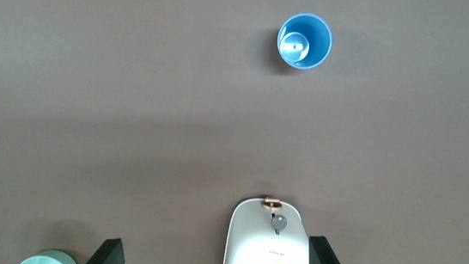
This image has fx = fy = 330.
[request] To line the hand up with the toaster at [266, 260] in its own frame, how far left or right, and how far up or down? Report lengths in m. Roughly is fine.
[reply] 0.06m to the right and 0.18m down
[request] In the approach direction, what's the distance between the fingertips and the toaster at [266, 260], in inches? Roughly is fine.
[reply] 12in
